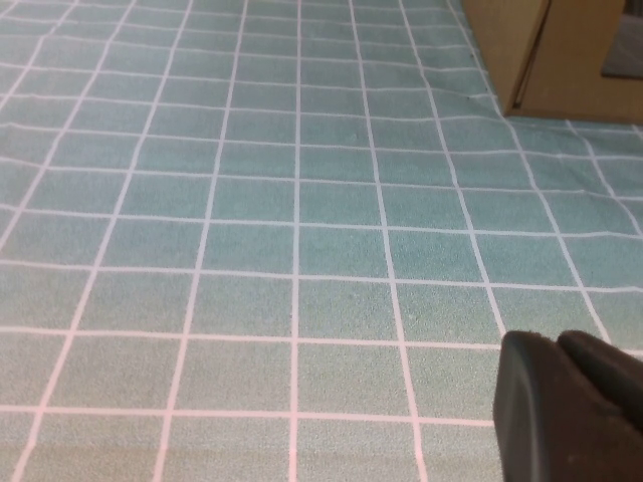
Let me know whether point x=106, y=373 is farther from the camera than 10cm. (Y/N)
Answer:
Y
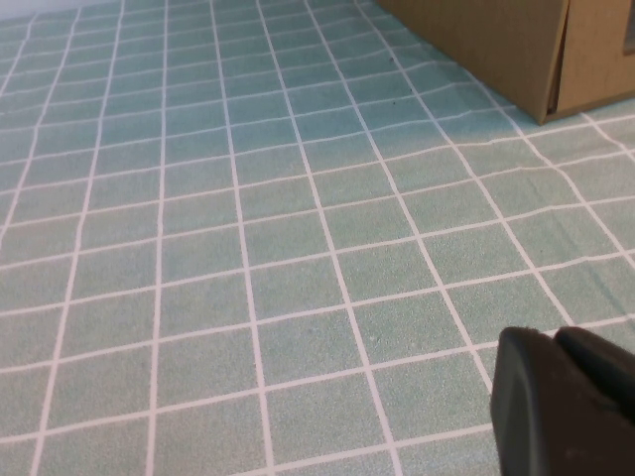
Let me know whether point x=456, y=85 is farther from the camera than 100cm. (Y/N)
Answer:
N
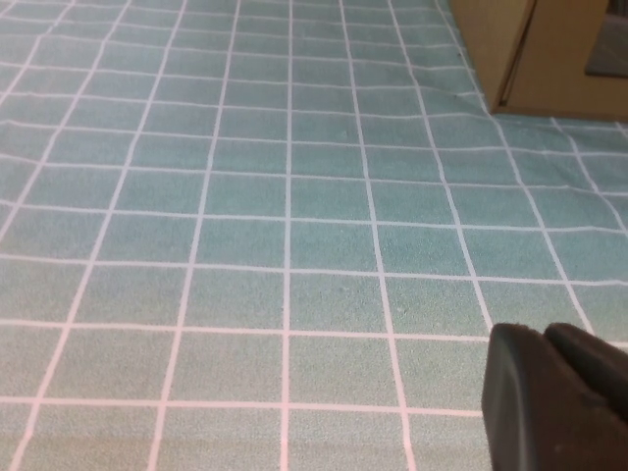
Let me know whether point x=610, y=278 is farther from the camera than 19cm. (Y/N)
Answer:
Y
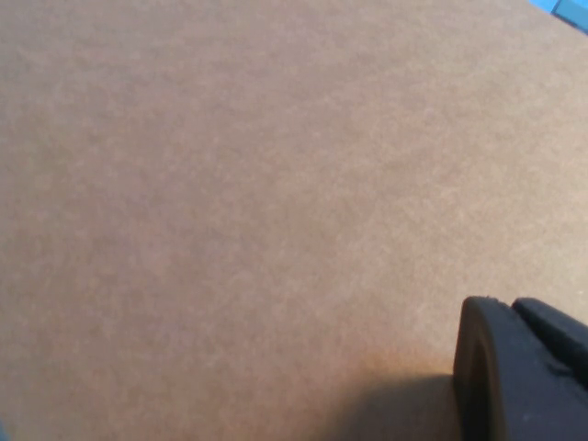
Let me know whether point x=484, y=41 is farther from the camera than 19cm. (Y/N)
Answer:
Y
